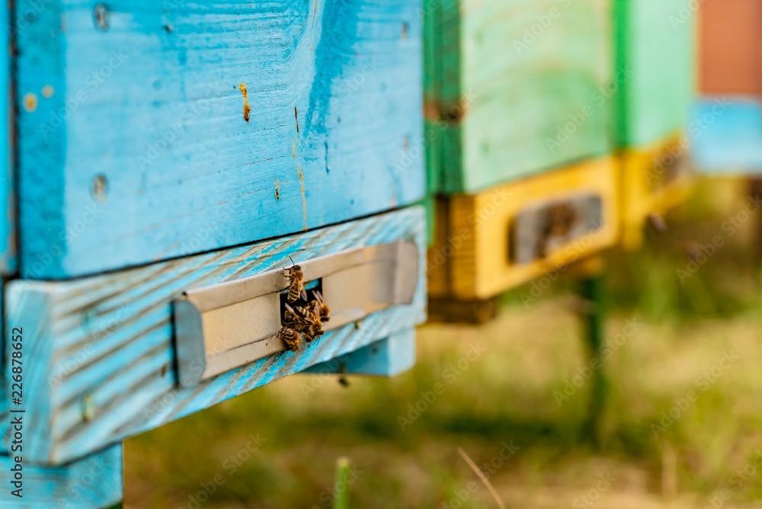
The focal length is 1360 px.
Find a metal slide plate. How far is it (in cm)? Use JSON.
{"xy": [257, 307], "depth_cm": 92.6}
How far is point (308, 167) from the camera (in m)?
0.978
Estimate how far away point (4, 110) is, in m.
0.805
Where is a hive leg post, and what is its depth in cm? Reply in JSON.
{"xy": [593, 350], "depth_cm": 198.8}
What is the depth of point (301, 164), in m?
0.970
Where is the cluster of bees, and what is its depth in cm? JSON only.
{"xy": [302, 315], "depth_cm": 95.6}
